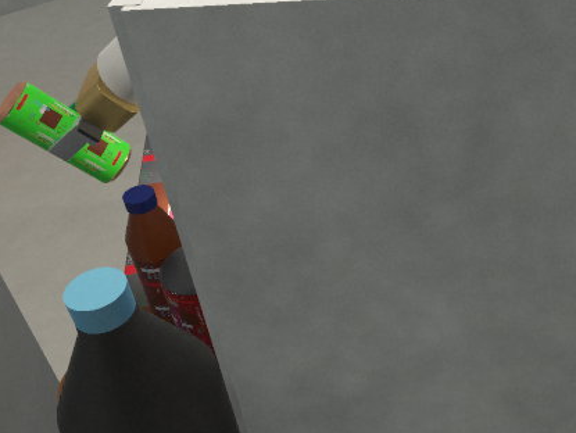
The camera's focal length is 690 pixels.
**Please determine how far apart the point at <394, 100> and the can @ <53, 124> are. (in inches)**
23.2

**closer to camera: the can @ <53, 124> or the point at <86, 194>?**
can @ <53, 124>

**If I'm looking through this camera, how far away is the point at <168, 90> (inches)?**
10.3

